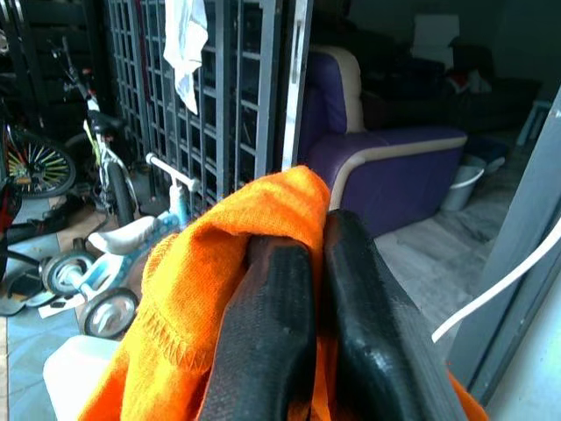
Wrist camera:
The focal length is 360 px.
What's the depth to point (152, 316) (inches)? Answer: 3.1 inches
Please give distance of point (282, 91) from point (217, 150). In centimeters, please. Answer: 29.8 centimeters
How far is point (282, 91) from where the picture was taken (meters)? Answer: 1.050 meters
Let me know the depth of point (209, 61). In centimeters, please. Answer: 115.2 centimeters
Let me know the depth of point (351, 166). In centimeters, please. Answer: 131.3 centimeters
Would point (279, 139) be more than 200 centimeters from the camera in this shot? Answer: No
